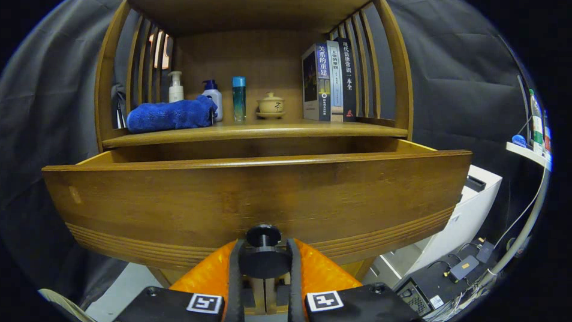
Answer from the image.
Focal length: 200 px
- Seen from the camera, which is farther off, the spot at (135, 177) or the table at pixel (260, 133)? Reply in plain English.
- I think the table at pixel (260, 133).
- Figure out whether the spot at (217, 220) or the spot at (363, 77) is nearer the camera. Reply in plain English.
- It looks like the spot at (217, 220) is nearer.
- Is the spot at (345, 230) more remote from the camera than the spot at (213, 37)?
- no
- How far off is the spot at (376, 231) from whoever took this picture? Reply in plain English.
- Maybe 6.7 inches.
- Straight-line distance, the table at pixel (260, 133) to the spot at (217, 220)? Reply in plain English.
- It comes to 6.4 inches.
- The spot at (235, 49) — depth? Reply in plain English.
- Its depth is about 20.9 inches.
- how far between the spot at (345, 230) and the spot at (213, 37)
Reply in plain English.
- Roughly 27.9 inches in a straight line.
